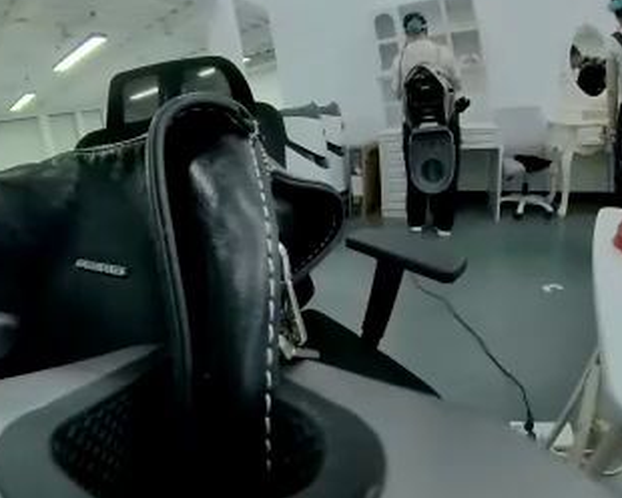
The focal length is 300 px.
[INFO] point (420, 157) camera depth: 7.0 feet
[INFO] point (119, 67) depth from viewpoint: 9.6 feet
[INFO] point (370, 85) depth: 8.6 feet
